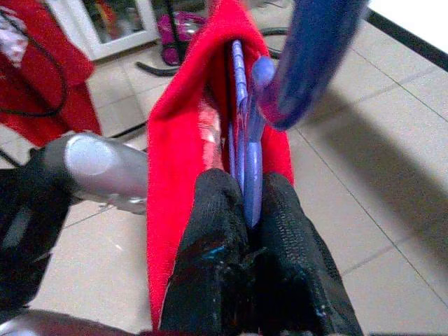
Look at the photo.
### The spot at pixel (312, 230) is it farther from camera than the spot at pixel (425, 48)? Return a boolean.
false

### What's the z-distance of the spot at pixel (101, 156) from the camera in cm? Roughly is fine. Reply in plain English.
The spot at pixel (101, 156) lies at roughly 37cm from the camera.

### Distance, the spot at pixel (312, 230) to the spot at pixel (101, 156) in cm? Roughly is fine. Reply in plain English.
In the real scene, the spot at pixel (312, 230) and the spot at pixel (101, 156) are separated by 36cm, point to point.

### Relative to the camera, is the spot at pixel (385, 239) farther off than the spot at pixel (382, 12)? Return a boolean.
true

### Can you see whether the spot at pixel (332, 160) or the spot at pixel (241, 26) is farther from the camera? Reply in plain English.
Between the spot at pixel (332, 160) and the spot at pixel (241, 26), the object deeper in the scene is the spot at pixel (332, 160).

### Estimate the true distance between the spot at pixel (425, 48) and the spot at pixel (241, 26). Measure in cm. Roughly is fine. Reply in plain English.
Going straight from the spot at pixel (425, 48) to the spot at pixel (241, 26) covers 29cm.

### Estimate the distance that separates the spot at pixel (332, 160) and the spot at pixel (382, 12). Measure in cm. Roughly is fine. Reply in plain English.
The segment joining the spot at pixel (332, 160) and the spot at pixel (382, 12) has a length of 77cm.

